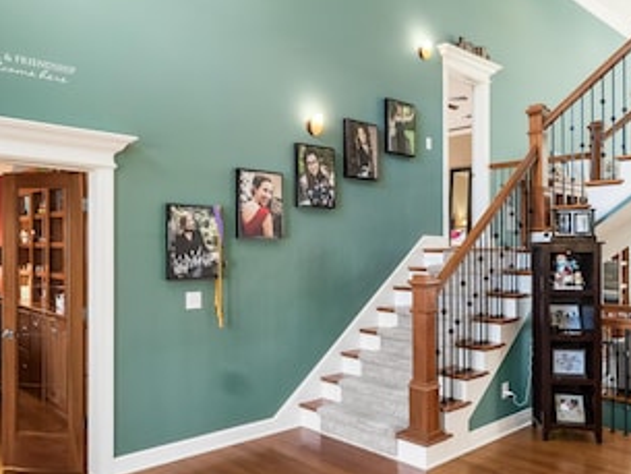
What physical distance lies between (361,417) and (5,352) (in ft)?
8.91

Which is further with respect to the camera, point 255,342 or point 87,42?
point 255,342

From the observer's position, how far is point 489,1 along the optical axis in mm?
7108

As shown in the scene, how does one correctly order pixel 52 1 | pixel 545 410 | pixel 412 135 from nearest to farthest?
pixel 52 1 → pixel 545 410 → pixel 412 135

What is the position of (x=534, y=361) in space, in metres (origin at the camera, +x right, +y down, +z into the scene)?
(1.87, 1.07, 4.88)

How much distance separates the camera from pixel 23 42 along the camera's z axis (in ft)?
11.7

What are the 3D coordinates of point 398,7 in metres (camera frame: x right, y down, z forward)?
(0.85, -2.34, 5.98)

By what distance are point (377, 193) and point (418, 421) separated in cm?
240

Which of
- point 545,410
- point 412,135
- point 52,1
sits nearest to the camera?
point 52,1

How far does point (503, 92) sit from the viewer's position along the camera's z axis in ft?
24.2

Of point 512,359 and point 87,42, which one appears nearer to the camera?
point 87,42

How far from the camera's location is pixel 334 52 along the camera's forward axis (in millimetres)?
5350

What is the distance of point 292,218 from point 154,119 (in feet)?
4.75

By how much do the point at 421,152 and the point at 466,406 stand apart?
2872 millimetres

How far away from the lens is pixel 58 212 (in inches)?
158

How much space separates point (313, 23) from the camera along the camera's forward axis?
518 centimetres

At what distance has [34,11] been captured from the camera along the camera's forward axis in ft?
11.9

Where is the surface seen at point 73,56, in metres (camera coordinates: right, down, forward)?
(-1.58, -1.17, 3.78)

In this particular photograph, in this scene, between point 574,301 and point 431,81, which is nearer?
point 574,301

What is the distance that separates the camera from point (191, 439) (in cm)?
423

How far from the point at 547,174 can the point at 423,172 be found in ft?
4.07

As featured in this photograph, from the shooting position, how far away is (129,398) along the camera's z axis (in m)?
3.94

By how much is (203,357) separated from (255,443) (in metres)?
0.83
